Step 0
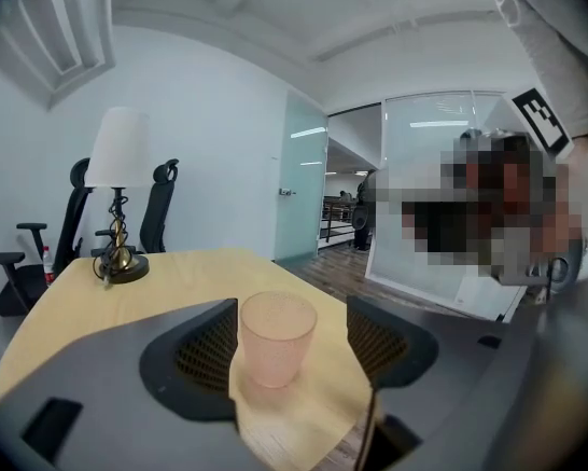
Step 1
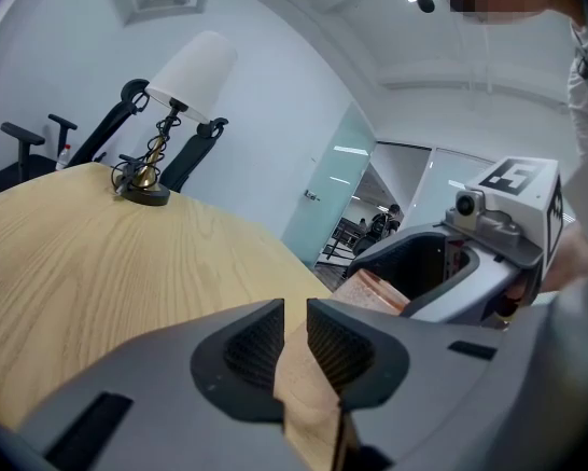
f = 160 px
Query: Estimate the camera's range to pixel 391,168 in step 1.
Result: That's 2.56 m.
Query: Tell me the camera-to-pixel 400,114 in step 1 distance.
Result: Somewhere near 1.87 m.
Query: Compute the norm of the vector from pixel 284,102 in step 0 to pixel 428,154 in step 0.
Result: I'd say 1.80 m.
